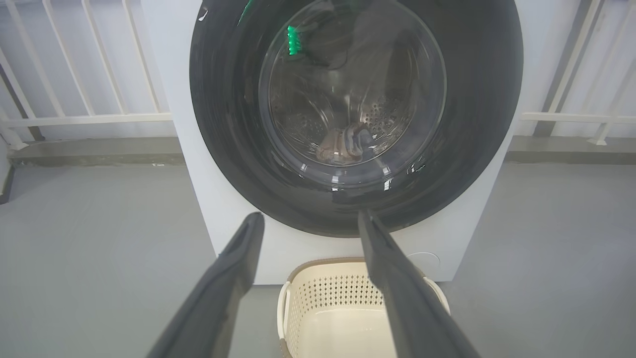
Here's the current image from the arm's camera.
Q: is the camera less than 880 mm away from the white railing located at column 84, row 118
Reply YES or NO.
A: NO
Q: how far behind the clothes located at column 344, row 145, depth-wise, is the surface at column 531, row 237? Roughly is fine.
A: 365 mm
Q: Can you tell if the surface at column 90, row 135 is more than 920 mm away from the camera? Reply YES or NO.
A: YES
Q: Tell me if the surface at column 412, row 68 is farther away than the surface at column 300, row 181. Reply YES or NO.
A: NO
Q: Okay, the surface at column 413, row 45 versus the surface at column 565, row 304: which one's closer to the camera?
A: The surface at column 413, row 45
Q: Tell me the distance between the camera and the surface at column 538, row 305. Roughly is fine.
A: 587 mm
